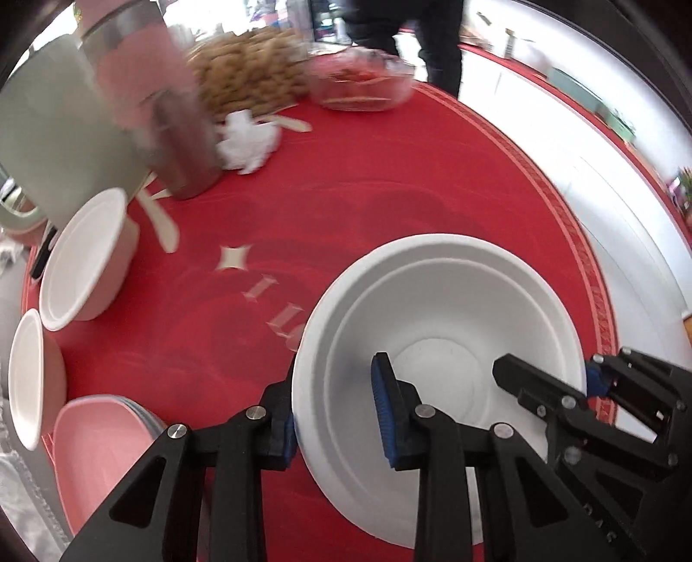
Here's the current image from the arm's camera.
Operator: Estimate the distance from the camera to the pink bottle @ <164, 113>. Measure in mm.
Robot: 125 millimetres
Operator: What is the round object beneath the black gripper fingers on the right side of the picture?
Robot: A white bowl
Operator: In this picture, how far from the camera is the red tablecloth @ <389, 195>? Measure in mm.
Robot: 175 millimetres
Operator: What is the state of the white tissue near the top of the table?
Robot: Crumpled
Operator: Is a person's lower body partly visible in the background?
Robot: Yes, a person's dark-clothed legs are partly visible in the background.
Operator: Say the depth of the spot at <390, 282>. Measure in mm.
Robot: 112 millimetres
